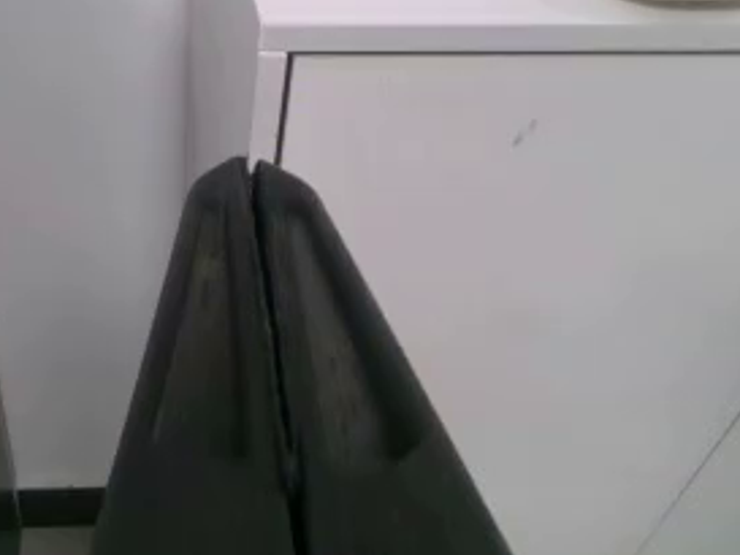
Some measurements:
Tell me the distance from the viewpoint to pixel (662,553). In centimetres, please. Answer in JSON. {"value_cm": 46.7}
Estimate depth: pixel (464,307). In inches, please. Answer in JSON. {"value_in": 11.9}
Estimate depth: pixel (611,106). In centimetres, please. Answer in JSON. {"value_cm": 25.5}
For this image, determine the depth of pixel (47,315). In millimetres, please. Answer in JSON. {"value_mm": 589}
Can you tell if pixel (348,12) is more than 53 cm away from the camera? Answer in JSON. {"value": false}
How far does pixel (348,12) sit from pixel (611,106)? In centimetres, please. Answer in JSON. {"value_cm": 7.9}
